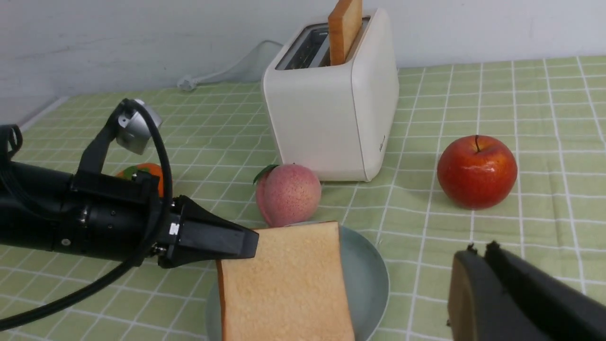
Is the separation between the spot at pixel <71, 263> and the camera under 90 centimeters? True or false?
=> True
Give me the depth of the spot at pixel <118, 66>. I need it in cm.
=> 102.8 centimeters
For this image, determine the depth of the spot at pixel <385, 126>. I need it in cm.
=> 56.2 centimeters
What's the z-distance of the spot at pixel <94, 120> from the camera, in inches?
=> 37.1 inches
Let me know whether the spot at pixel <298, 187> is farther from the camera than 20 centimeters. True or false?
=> True
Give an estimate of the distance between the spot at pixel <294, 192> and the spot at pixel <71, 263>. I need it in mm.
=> 327 millimeters
